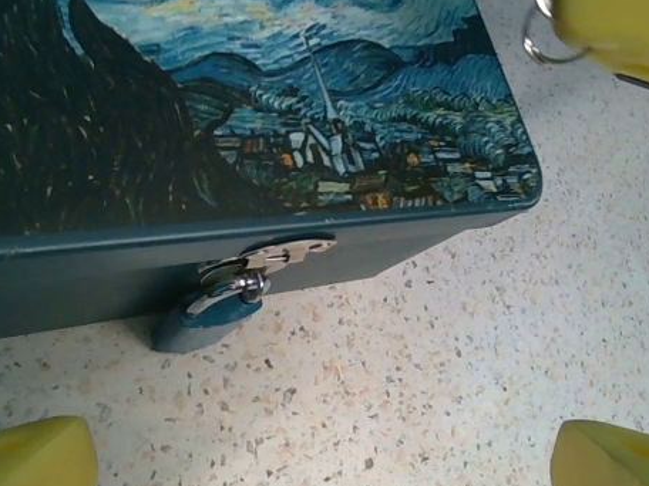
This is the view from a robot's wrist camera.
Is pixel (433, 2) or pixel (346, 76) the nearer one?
pixel (346, 76)
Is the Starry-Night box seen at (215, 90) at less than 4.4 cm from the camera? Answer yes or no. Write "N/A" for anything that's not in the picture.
No.
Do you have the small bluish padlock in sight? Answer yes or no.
Yes.
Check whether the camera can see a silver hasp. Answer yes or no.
Yes.
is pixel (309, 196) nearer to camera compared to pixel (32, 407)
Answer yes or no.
Yes.
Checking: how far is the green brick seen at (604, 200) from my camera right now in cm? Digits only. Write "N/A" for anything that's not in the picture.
N/A
